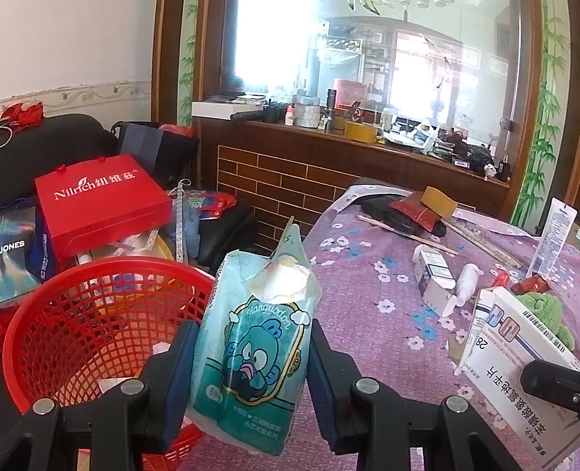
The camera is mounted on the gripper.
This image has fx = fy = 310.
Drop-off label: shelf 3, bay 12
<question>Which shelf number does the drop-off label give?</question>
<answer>Shelf 3</answer>
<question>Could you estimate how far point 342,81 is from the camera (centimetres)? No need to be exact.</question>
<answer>approx. 105 cm</answer>
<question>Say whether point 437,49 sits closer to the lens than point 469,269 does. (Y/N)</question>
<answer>N</answer>
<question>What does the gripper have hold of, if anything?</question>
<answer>A pale green packet with a blue cartoon character</answer>
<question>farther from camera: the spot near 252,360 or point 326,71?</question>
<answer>point 326,71</answer>
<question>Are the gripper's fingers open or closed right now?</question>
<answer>Closed on an item</answer>
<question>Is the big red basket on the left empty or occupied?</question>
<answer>Occupied</answer>
